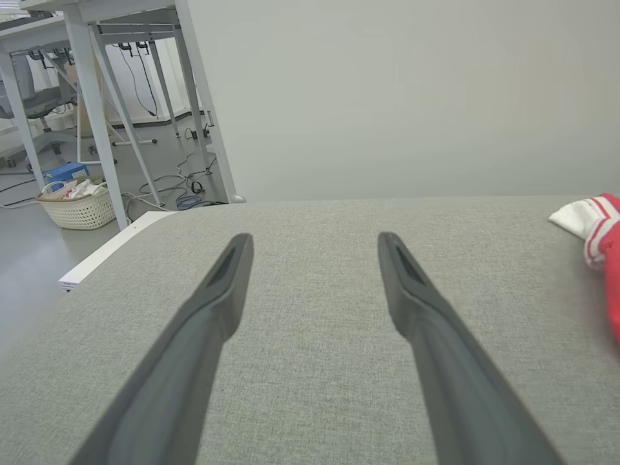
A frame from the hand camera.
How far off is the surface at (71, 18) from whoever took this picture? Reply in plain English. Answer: Its depth is about 79.4 centimetres.
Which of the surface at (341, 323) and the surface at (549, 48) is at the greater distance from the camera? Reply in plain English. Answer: The surface at (549, 48), it's more distant.
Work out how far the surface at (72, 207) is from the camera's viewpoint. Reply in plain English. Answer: Somewhere near 120.6 centimetres.
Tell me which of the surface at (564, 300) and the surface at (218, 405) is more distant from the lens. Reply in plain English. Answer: The surface at (564, 300).
